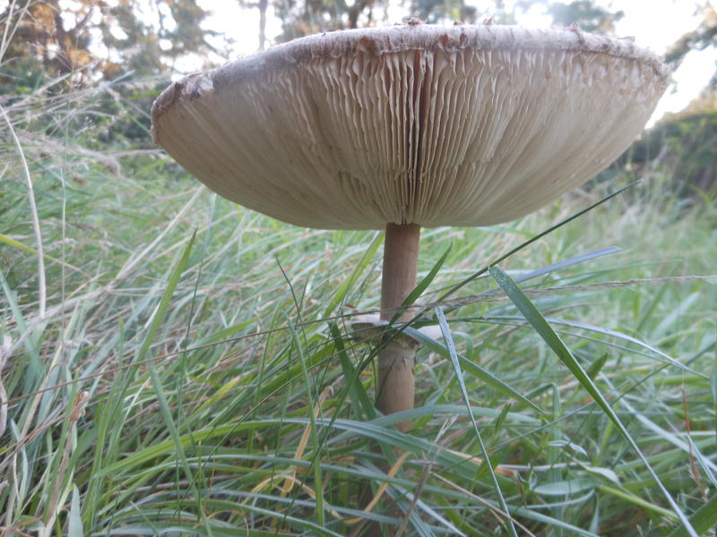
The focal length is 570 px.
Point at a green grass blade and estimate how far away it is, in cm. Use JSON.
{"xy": [470, 366], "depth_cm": 22.3}
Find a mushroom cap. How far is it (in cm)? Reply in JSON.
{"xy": [410, 124], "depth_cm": 20.0}
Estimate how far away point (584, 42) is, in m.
0.177
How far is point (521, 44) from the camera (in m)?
0.175
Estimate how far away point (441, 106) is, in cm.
19.7
